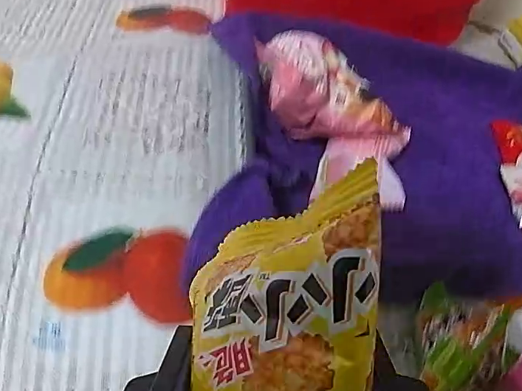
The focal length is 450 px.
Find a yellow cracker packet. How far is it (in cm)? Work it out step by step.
Location: (285, 302)
Edges: (192, 359), (372, 369)
Apparent span = √((372 − 192)² + (369 − 359)²) = 180 px
Actual span ≈ 3.7 cm
Distance = focal length × actual span / apparent span = 450 × 3.7 / 180 = 9.2 cm
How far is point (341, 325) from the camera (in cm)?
8.6
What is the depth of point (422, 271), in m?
0.22
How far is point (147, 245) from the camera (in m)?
0.23
